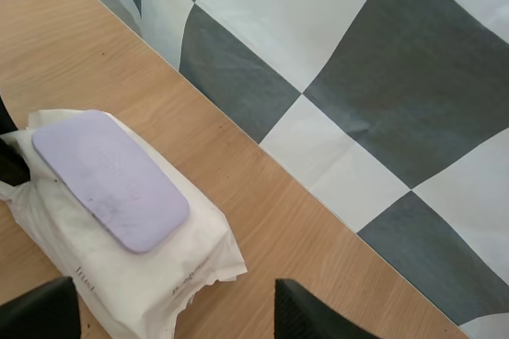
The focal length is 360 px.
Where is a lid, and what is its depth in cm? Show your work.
Position in the image: (109, 179)
Opposite edges: (63, 121), (166, 237)
Span in pixels = sqrt((166 - 63)**2 + (237 - 121)**2) = 155 px
Real span ~ 11.6 cm
Distance from the camera = focal length * real span / span in pixels = 360 * 11.6 / 155 = 26.9 cm
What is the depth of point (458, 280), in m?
0.379
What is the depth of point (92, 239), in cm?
23.5
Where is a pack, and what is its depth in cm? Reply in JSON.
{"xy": [136, 289], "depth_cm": 23.6}
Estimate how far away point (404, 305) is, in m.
0.393
